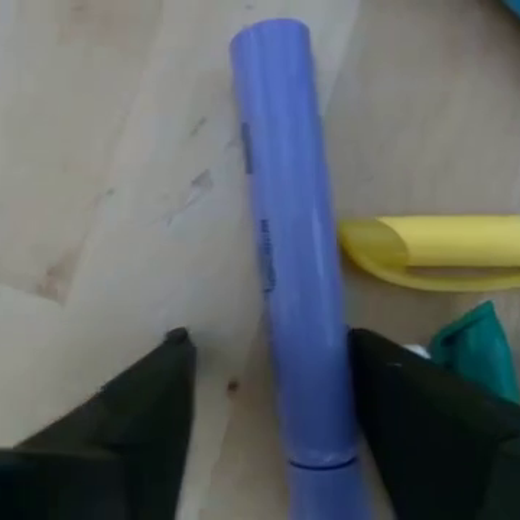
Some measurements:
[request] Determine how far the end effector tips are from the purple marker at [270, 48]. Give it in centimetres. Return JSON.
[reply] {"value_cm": 6.4}
